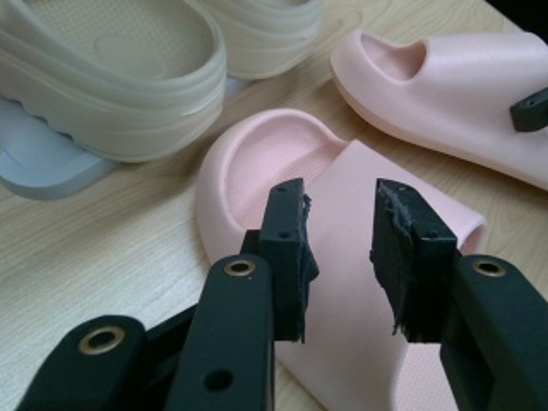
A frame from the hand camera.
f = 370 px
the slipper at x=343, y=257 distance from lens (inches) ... 6.0
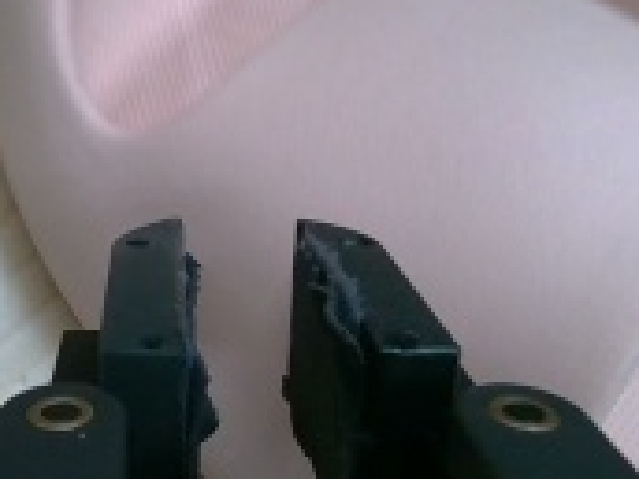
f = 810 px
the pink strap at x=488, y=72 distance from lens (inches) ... 5.3
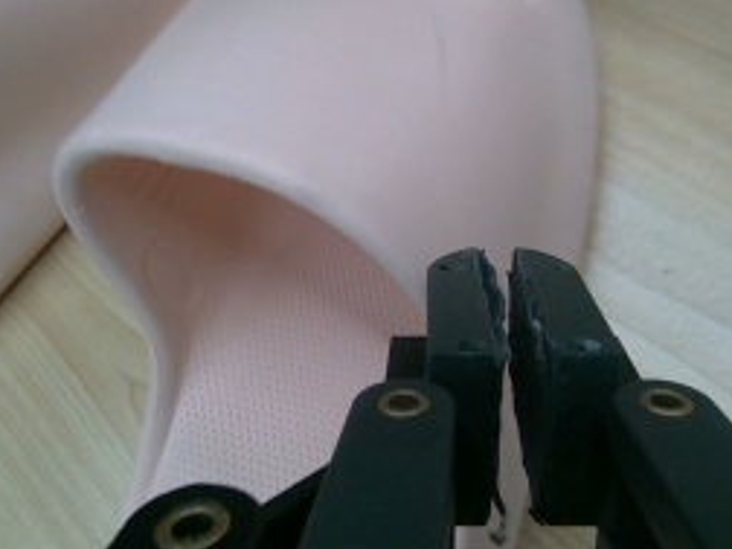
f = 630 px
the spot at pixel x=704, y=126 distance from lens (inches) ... 6.2
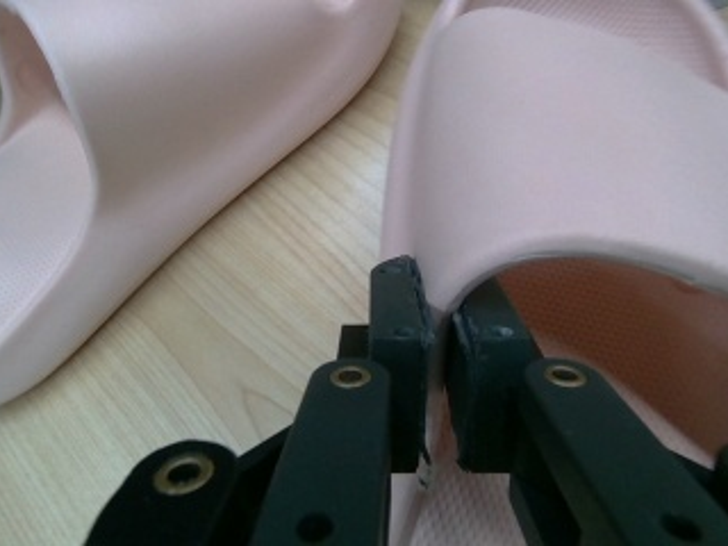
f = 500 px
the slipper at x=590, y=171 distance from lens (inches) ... 3.5
